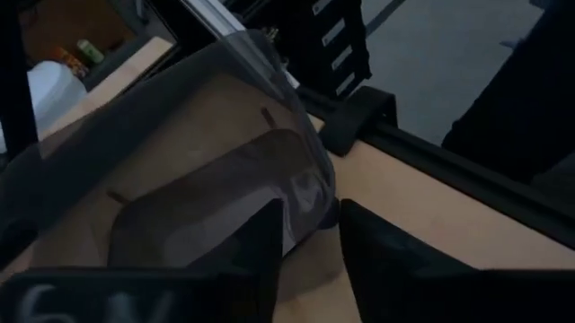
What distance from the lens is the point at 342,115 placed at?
0.218 meters

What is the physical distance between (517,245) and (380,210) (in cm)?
6.7

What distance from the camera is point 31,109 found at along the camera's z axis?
23.2 cm

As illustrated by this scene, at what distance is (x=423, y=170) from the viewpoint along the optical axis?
0.181 meters

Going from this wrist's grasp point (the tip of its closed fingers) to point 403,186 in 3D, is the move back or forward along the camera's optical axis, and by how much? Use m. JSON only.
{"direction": "forward", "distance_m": 0.069}

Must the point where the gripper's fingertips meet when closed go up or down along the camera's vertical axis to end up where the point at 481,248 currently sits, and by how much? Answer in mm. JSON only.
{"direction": "down", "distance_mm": 23}

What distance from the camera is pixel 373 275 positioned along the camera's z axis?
0.246 ft

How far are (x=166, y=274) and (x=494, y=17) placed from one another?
1.423 meters

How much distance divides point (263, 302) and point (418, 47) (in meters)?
1.286

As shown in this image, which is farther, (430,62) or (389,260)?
(430,62)

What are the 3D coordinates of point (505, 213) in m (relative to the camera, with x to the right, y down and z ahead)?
(0.115, 0.026, 0.153)

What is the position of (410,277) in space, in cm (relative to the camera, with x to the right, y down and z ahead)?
(2.4, 2.3, 5.8)

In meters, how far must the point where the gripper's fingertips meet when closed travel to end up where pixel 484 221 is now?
0.103

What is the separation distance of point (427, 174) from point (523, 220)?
0.052m

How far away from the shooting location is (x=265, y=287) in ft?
0.203

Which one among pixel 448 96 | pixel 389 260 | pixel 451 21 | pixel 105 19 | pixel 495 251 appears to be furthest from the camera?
pixel 105 19

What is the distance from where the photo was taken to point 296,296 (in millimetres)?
166

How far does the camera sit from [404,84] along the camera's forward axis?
1051 mm

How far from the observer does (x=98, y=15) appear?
1644 mm

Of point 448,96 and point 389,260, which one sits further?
point 448,96

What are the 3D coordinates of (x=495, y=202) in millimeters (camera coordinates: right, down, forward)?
(113, 21, 158)

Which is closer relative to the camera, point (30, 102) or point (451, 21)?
point (30, 102)

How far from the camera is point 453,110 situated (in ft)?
3.040

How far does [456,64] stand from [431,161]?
3.422 feet

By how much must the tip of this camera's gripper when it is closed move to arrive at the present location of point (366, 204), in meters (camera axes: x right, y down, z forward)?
(0.037, 0.006, 0.072)

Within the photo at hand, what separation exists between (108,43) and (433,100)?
1.823 m

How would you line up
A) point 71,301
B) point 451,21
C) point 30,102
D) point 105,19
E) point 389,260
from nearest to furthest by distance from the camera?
point 71,301
point 389,260
point 30,102
point 451,21
point 105,19
